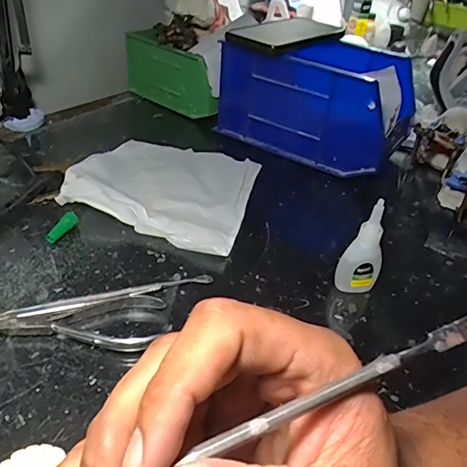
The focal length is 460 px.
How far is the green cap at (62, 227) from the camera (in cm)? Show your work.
Endpoints: (47, 242), (76, 214)
True size ~ 3.6 cm
Size in pixels = sqrt((76 - 47)**2 + (242 - 214)**2) = 40 px
Distance from the camera = focal length * true size / size in pixels = 460 * 3.6 / 40 = 41.4 cm
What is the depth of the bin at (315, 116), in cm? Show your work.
Endpoints: (218, 107), (415, 107)
True size ~ 24.6 cm
Size in pixels = 415 - 218 = 197 px
Distance from the camera = focal length * true size / size in pixels = 460 * 24.6 / 197 = 57.4 cm
